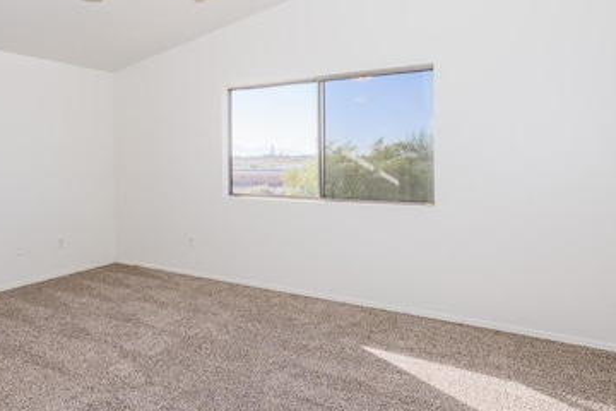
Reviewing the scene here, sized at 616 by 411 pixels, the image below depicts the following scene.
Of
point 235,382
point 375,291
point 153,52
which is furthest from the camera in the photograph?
point 153,52

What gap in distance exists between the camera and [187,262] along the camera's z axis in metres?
4.89

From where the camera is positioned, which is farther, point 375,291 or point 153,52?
point 153,52

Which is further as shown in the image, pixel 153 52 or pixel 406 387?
pixel 153 52

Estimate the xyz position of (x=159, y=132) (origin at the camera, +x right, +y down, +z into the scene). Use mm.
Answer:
(-1687, -831, 4892)

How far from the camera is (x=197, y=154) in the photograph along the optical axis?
4675mm

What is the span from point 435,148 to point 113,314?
2.88 metres

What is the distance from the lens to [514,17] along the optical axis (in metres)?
3.28

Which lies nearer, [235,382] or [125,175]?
[235,382]

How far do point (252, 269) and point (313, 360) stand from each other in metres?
1.71

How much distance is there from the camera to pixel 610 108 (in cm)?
312

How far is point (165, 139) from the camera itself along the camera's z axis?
486cm

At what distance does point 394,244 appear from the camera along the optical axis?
387 centimetres

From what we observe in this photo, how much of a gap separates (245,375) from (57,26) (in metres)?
3.24

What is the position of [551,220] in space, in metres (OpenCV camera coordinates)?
(1.61, 0.07, 3.35)

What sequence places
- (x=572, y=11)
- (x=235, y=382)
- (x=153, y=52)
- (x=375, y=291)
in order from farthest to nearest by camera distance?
(x=153, y=52)
(x=375, y=291)
(x=572, y=11)
(x=235, y=382)

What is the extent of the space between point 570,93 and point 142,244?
431cm

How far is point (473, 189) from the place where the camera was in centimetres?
355

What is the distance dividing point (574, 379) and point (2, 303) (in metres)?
4.23

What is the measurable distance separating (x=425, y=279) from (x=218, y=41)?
9.72 feet

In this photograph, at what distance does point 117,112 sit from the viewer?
5.19 metres

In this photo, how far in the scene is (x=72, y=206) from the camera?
15.8ft

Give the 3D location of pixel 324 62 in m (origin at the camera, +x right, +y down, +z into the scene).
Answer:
(0.12, -1.28, 3.96)
